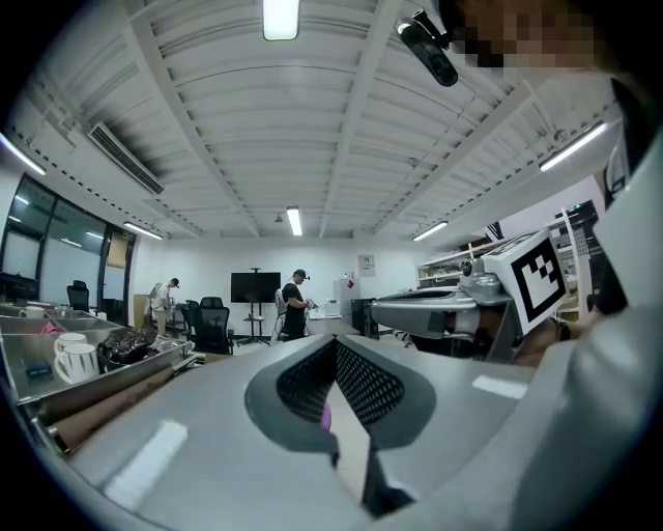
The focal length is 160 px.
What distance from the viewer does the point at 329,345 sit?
9.7 cm

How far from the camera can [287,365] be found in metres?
0.067

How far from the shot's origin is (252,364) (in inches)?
2.56

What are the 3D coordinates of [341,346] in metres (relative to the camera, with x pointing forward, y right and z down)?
(0.096, 0.005, 0.060)

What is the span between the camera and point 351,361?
8.7 centimetres

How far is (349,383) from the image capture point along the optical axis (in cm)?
8.6

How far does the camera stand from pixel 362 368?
0.077 metres

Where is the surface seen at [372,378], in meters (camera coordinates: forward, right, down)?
(0.069, 0.020, 0.064)

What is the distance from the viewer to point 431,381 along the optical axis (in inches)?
1.98

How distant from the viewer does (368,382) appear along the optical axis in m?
0.072

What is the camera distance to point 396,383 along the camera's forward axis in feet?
0.184
